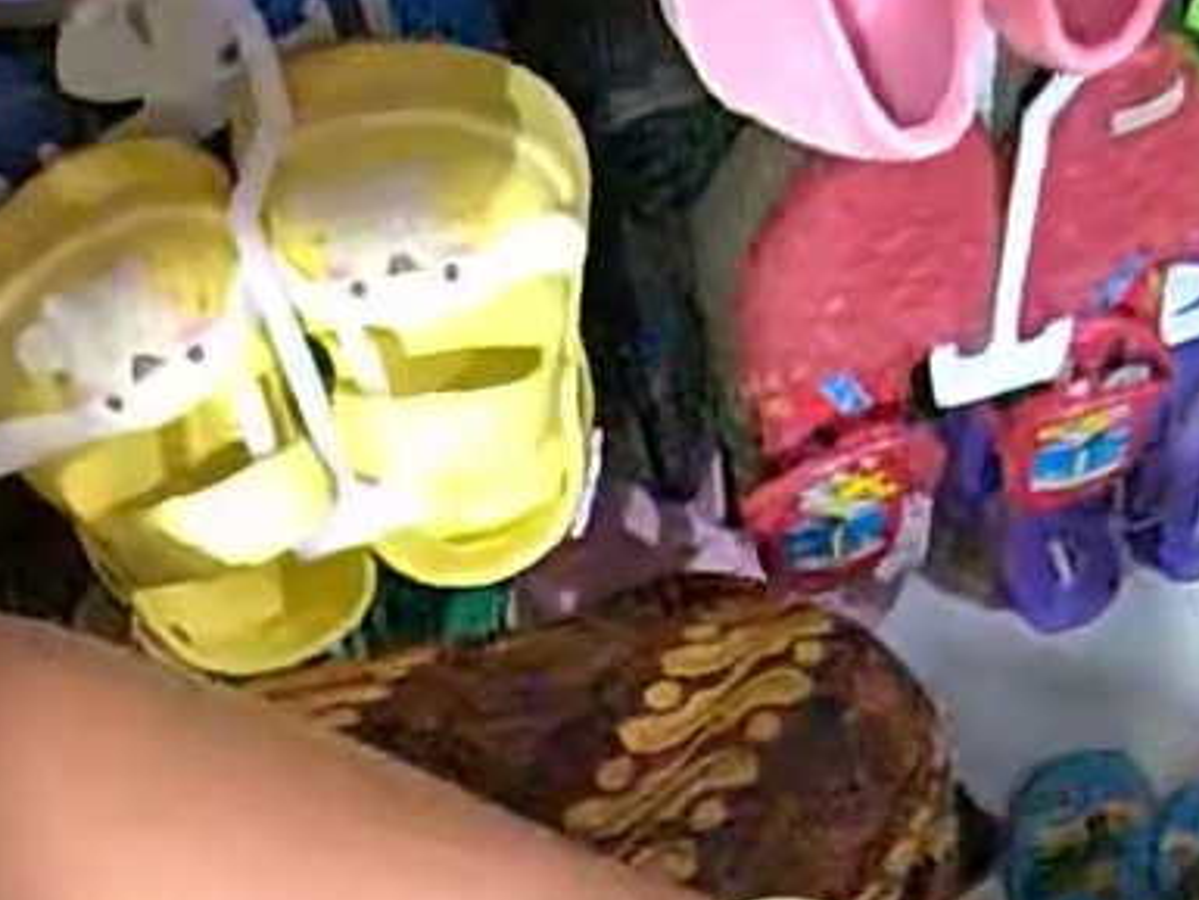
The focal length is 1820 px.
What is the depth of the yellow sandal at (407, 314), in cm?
46.4
